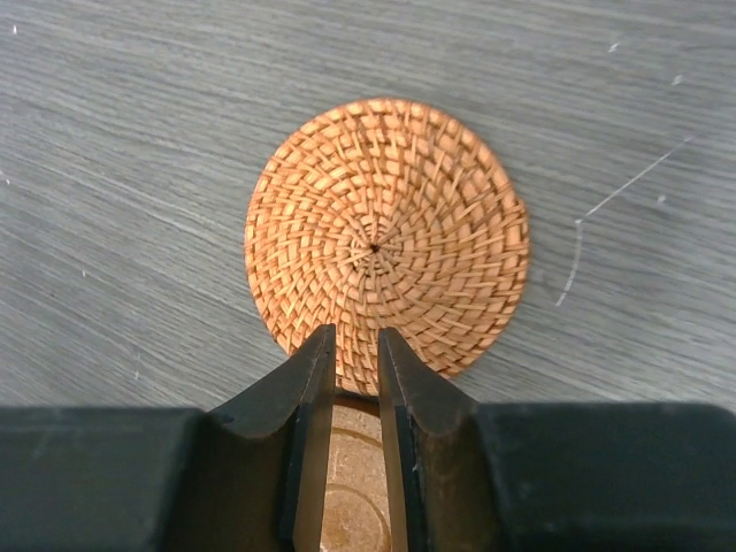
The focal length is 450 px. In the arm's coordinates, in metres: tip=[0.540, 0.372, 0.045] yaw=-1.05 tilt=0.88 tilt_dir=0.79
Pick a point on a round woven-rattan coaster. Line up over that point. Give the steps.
Round woven-rattan coaster: pixel (386, 221)
Spot straight below the gripper: (371, 327)
Error right in the image ≈ 0.006 m
Error up in the image ≈ 0.038 m
Image right, in the arm's axes = (cos(yaw), sin(yaw)) = (cos(-1.05), sin(-1.05)) = (0.498, -0.867)
Image up, in the arm's axes = (-sin(yaw), cos(yaw)) = (0.867, 0.498)
Move = error right × image right + error up × image up = 0.006 × (0.498, -0.867) + 0.038 × (0.867, 0.498) = (0.036, 0.014) m
Target = tip + move = (0.540, 0.372) + (0.036, 0.014) = (0.576, 0.386) m
Distance to move = √(0.036² + 0.014²) = 0.039 m
Lined up to begin with (within 0.02 m)? 0.039 ≥ 0.02, so no
